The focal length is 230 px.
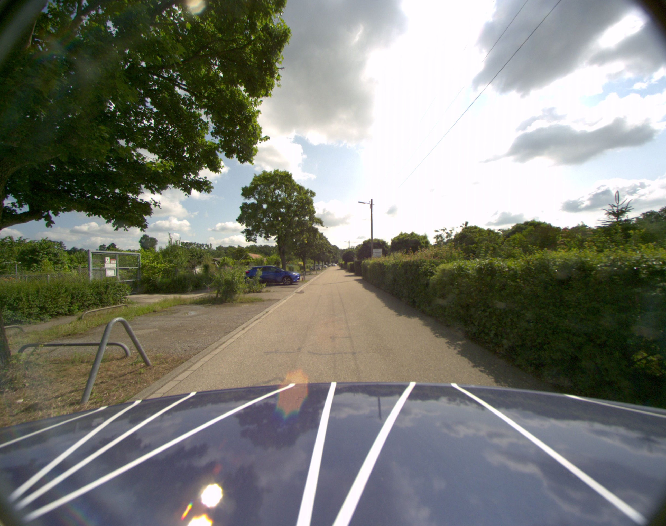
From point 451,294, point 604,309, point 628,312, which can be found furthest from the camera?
point 451,294

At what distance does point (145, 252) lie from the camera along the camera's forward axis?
20.4 m

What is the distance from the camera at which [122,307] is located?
32.2 ft

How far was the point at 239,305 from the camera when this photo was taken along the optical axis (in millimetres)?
9939

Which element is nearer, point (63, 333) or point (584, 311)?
point (584, 311)

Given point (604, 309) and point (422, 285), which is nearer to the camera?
point (604, 309)

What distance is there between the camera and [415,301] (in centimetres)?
788

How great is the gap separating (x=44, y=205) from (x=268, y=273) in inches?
551

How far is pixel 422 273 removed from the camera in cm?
737

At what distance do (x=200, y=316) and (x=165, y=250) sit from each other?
15.5 m

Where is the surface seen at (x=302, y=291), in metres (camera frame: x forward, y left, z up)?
(14.32, 1.94, -1.61)

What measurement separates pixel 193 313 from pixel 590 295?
999 centimetres

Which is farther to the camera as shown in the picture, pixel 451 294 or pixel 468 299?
pixel 451 294

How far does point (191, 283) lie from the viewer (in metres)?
14.7

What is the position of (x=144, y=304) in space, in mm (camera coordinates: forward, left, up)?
(10765, 8761, -1801)

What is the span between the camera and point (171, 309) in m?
9.23

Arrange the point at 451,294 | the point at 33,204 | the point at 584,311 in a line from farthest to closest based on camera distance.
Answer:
the point at 451,294 > the point at 33,204 > the point at 584,311

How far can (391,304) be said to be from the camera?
899 cm

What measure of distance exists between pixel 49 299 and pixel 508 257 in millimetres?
20827

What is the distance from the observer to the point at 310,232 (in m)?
20.1

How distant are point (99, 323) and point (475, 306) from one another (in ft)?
33.3

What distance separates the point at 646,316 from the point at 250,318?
7.91 metres

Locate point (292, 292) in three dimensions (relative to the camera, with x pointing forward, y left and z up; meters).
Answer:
(14.10, 2.53, -1.63)
